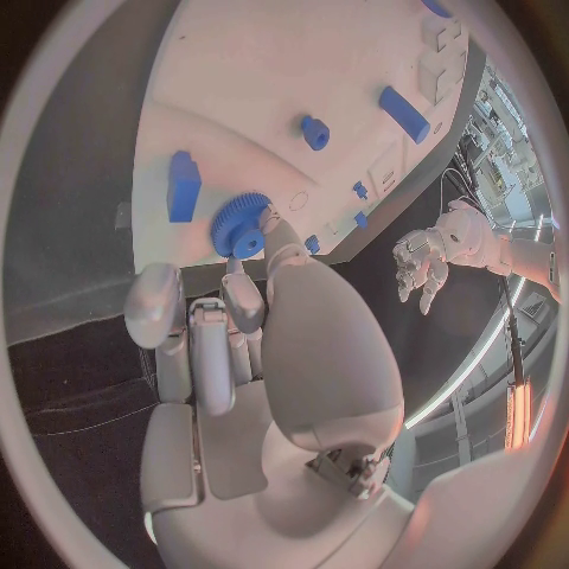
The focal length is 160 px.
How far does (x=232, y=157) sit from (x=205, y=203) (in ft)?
0.115

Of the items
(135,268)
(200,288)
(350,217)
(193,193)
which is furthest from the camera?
(350,217)

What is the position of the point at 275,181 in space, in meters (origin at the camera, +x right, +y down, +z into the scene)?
(-0.003, -0.070, 0.125)

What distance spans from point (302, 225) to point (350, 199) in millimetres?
88

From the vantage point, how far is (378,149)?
14.4 cm

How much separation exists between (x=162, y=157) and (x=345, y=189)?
20.2cm

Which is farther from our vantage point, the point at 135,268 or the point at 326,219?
the point at 326,219

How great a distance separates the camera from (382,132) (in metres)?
0.120

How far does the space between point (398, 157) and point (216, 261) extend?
28.6 centimetres

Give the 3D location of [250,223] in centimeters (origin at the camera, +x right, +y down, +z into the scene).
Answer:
(-2.3, -4.0, 12.4)

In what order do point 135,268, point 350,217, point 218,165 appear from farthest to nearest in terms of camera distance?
point 350,217 → point 135,268 → point 218,165

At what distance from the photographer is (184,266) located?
0.489ft

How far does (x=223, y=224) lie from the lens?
11.8 cm

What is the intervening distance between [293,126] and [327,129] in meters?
0.022

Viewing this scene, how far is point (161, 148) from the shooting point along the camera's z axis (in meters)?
0.060

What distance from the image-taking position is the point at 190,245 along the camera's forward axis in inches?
5.24

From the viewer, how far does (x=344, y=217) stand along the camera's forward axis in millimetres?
269

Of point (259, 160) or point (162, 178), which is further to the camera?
point (259, 160)

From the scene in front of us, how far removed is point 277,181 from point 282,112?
5.9 centimetres

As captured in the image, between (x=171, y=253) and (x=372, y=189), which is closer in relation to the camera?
(x=171, y=253)

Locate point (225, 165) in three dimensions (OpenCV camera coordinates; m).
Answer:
(-0.035, -0.062, 0.090)

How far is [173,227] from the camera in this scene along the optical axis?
0.106 m

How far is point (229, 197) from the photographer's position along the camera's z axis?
0.113m
